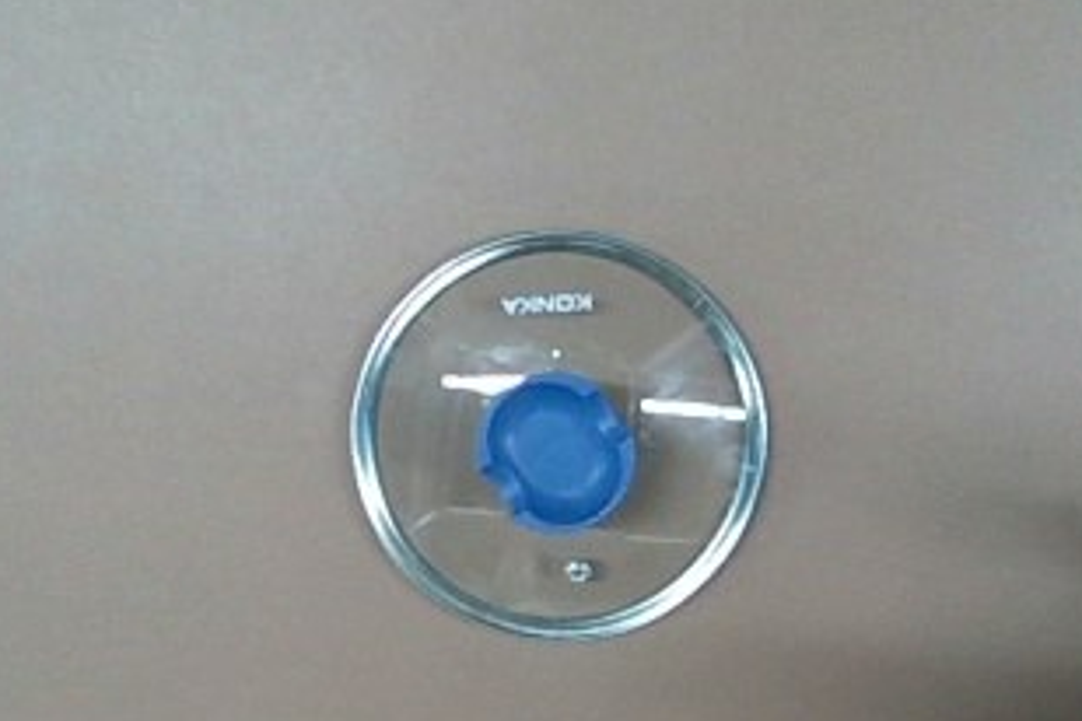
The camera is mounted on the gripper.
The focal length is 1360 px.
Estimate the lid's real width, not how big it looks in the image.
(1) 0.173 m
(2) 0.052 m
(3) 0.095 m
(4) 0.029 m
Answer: (1) 0.173 m
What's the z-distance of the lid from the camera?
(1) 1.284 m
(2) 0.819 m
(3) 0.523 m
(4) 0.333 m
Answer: (3) 0.523 m
